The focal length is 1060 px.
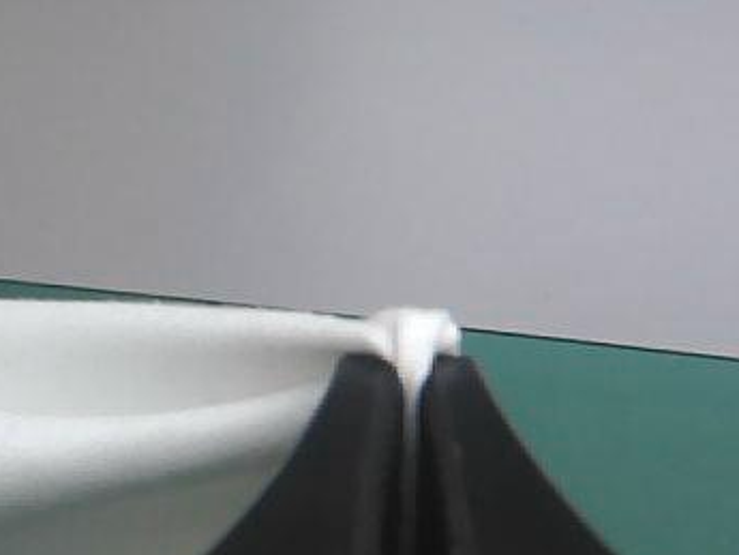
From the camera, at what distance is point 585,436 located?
517mm

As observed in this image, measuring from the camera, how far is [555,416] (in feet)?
1.708

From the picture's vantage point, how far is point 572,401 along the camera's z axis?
1.725 ft

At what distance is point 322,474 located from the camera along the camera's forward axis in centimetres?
9.3

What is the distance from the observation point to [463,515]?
8.6cm

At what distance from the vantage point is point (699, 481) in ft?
1.666

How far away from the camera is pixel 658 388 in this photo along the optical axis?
0.535m

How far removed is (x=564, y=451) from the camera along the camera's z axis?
1.675 ft
